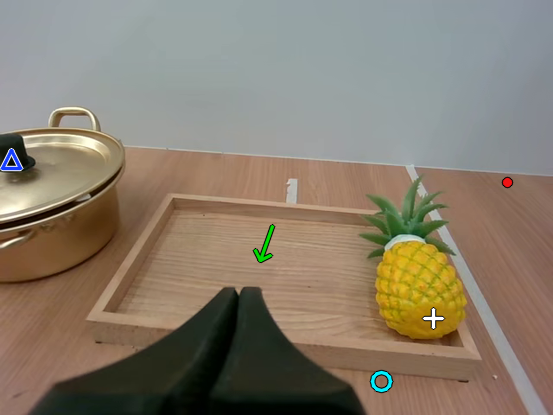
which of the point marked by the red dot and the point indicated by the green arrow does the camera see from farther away That would be the point marked by the red dot.
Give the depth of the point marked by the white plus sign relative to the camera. 209 mm, roughly.
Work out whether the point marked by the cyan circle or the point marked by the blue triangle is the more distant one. The farther one is the point marked by the blue triangle.
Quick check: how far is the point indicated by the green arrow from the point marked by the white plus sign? Somewhere around 145 mm.
